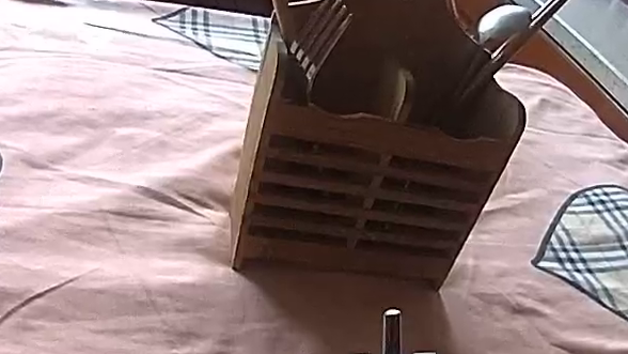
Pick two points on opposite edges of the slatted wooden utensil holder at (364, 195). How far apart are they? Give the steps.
Actual span ≈ 14.8 cm
Edges: (245, 146), (484, 204)
Apparent span = √((484 − 245)² + (204 − 146)²) = 246 px
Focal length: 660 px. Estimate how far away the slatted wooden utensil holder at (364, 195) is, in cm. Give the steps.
Depth = focal length × actual span ÷ apparent span = 660 × 14.8 ÷ 246 = 39.7 cm
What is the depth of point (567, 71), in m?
0.92
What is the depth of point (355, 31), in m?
0.38
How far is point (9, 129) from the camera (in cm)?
40.9
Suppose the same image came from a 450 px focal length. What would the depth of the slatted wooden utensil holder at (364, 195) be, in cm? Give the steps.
Depth = focal length × actual span ÷ apparent span = 450 × 14.8 ÷ 246 = 27.1 cm
